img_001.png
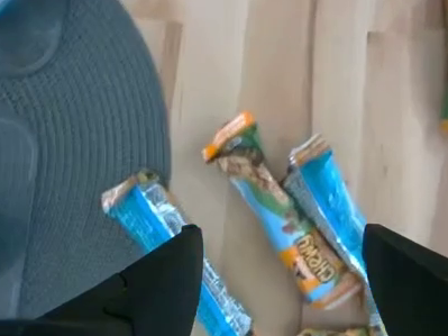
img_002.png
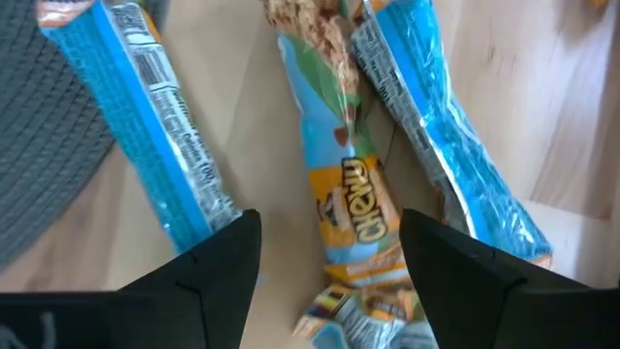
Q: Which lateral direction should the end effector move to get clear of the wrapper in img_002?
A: right
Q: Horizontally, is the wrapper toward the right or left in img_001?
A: right
